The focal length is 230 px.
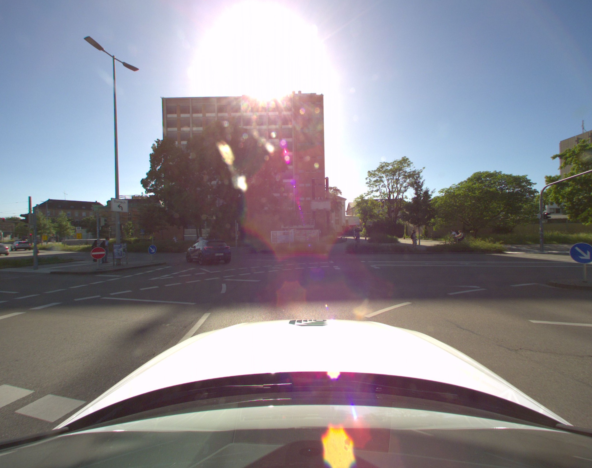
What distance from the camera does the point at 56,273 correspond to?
38.9 ft

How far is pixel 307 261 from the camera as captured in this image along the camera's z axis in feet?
47.9

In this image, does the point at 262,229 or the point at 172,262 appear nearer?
the point at 172,262

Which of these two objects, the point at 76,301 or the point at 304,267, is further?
the point at 304,267

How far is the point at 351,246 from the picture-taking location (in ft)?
69.6

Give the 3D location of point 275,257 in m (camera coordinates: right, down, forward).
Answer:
(-1.58, 1.83, 18.25)

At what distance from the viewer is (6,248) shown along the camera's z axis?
29.0m

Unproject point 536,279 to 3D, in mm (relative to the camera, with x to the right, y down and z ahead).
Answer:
(8012, 1493, 7378)

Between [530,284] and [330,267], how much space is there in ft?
23.6

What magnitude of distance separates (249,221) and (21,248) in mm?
42568

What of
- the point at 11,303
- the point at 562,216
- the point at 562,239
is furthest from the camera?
the point at 562,216

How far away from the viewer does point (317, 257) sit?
59.4 ft

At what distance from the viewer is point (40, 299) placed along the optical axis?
21.2 ft

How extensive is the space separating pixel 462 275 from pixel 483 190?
1957cm

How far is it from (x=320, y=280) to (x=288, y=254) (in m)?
13.4

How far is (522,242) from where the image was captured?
23321mm

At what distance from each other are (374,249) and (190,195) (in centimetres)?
2420

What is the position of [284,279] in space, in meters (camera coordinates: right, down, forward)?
(-0.43, 1.65, 8.58)

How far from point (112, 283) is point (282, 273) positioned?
6.27 m

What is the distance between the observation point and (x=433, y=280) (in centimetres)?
762

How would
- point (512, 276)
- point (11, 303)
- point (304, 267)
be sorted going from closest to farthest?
point (11, 303)
point (512, 276)
point (304, 267)

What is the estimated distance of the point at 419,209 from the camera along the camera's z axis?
19646 millimetres
